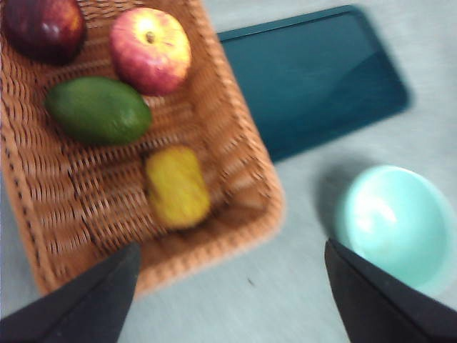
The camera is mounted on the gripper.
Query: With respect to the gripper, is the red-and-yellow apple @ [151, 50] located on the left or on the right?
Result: Left
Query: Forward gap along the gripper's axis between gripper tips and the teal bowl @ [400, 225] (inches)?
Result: 9.0 in
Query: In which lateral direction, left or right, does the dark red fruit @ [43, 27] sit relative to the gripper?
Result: Left
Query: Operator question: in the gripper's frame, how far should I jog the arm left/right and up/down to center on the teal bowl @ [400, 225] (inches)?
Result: Right by 7.6 in; down by 4.7 in
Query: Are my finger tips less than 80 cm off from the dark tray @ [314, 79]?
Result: Yep
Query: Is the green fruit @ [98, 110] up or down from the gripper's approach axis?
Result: Up
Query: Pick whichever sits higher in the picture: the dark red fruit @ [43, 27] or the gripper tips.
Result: The dark red fruit @ [43, 27]
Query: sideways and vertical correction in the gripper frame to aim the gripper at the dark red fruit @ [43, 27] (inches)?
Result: Left by 6.1 in; up by 3.5 in
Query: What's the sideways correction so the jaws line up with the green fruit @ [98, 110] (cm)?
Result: Left by 11.0 cm
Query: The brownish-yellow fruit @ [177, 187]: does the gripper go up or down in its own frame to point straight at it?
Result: Down
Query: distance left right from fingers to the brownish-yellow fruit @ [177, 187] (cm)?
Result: Left by 4.9 cm
